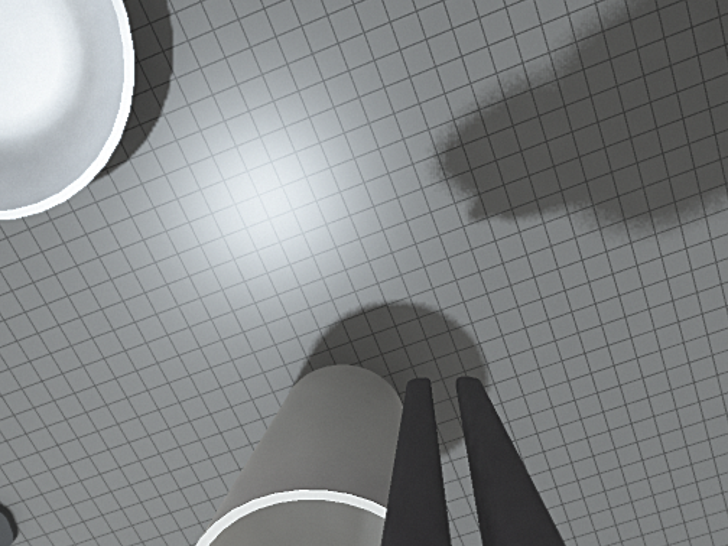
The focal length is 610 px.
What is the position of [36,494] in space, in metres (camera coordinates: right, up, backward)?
(-0.144, -0.098, -0.279)

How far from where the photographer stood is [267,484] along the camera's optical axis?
16.7cm

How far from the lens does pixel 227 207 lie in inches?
9.23

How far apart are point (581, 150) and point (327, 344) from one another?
123 mm

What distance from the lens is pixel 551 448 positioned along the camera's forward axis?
0.853 feet

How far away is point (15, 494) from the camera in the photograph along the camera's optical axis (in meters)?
0.280

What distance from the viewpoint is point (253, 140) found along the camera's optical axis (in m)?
0.226

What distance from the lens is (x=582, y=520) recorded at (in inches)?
10.65

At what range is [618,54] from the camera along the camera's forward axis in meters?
0.210

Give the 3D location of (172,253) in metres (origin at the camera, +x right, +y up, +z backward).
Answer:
(-0.073, 0.008, -0.241)

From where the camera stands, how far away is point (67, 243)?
0.794ft
